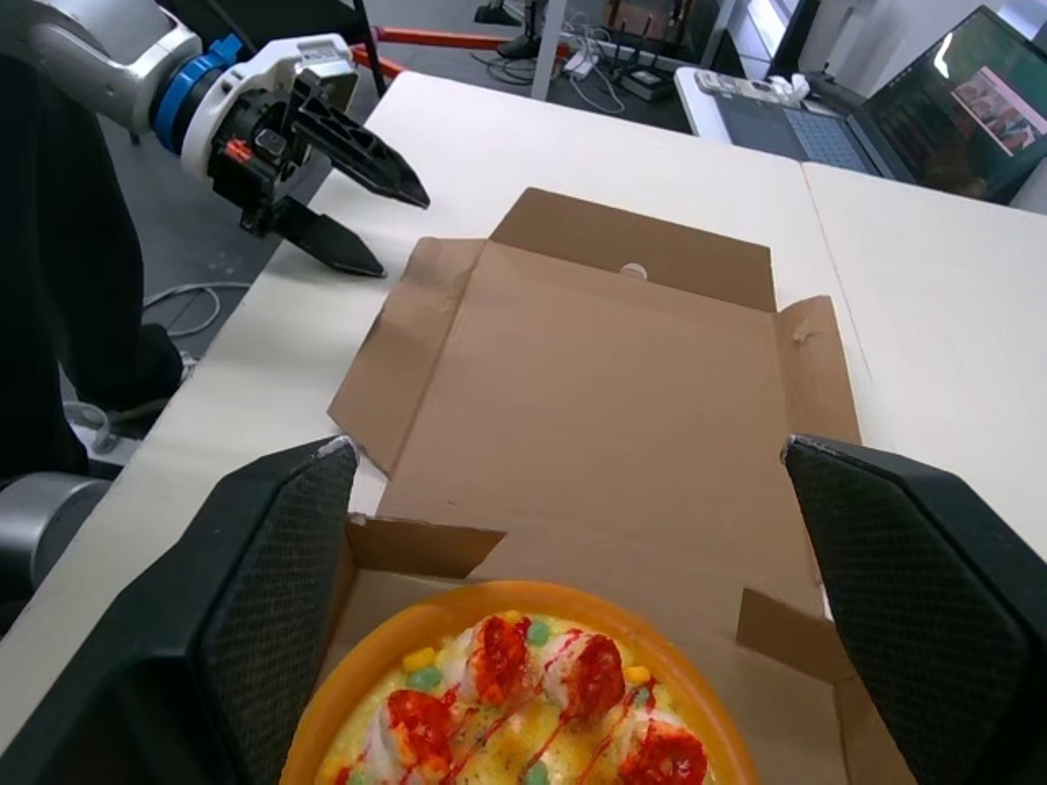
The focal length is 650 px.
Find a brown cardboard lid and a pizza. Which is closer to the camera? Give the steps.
Brown cardboard lid: pixel (550, 224), depth ≈ 42.6 cm
Pizza: pixel (529, 699), depth ≈ 21.5 cm
Compare the depths: 21.5 < 42.6
Answer: pizza
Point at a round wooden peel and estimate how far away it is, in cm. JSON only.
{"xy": [427, 622], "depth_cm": 23.1}
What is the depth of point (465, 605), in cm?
23.7
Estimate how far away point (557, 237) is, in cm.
42.8
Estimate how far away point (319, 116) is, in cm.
32.7
